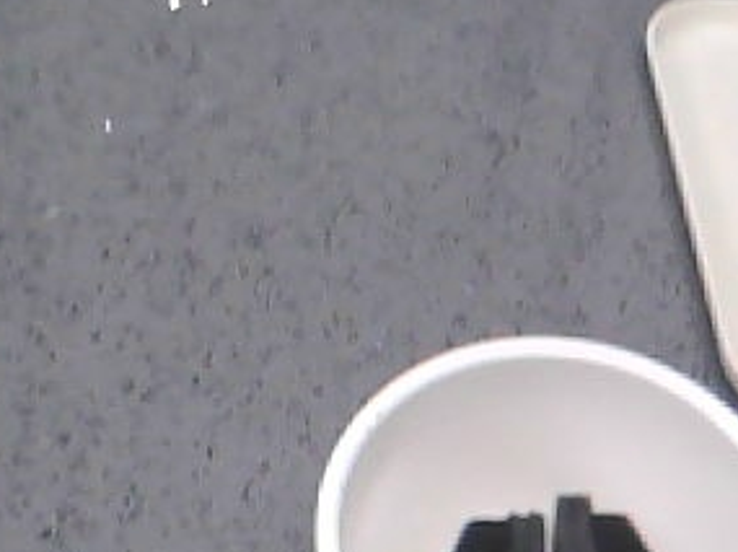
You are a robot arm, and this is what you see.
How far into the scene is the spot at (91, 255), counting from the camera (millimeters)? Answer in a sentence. Looking through the camera, the spot at (91, 255) is about 395 mm away.
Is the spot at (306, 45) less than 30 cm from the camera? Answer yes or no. No.
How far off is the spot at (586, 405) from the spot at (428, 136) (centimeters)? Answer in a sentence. Measured point to point, the spot at (428, 136) and the spot at (586, 405) are 18.4 cm apart.
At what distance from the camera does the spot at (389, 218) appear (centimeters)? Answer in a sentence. In this image, the depth of the spot at (389, 218) is roughly 41.1 cm.
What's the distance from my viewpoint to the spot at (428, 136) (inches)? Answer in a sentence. The spot at (428, 136) appears at a camera distance of 17.3 in.
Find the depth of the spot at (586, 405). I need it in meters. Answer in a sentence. Relative to the camera, the spot at (586, 405) sits at a depth of 0.274 m.
